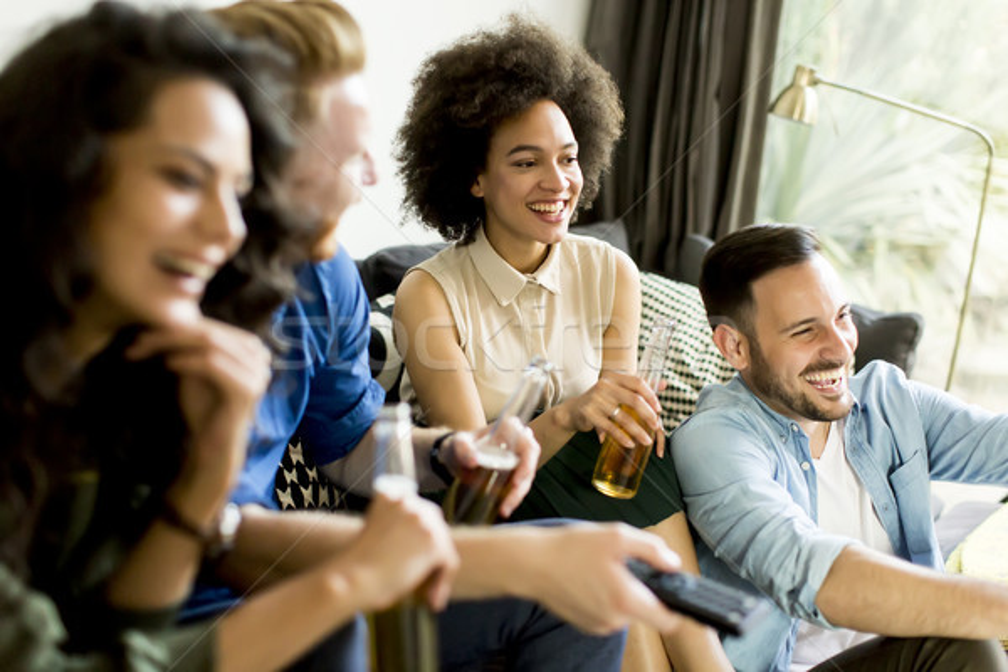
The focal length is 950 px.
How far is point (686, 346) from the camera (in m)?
1.986
